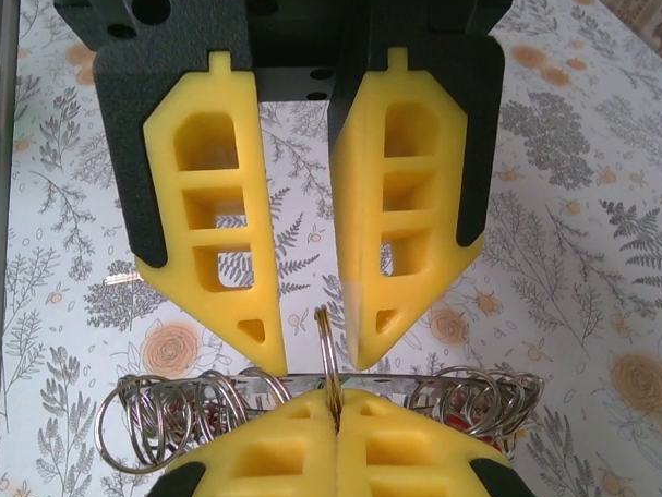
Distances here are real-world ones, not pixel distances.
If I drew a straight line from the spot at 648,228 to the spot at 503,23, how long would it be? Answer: 30.4 centimetres
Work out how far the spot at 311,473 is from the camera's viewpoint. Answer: Close to 6.0 centimetres.
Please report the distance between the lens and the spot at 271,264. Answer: Approximately 8.4 centimetres.
